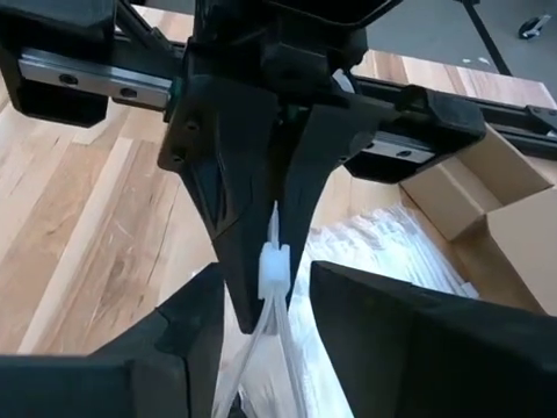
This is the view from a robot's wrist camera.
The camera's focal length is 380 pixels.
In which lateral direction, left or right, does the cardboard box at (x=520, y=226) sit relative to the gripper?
right
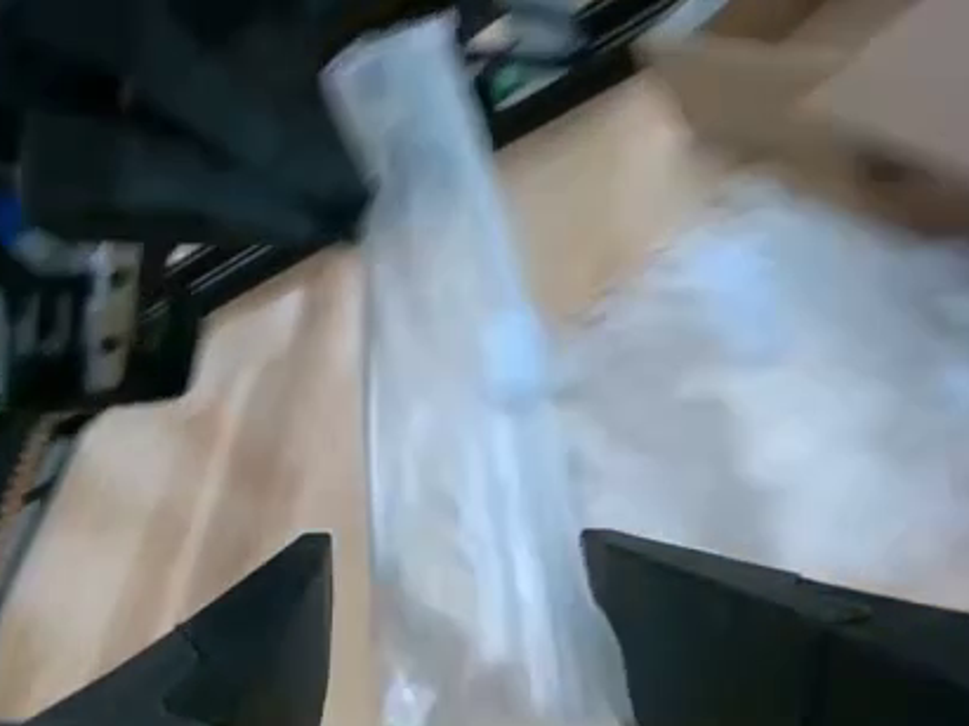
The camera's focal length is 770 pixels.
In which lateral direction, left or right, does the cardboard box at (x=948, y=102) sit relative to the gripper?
right
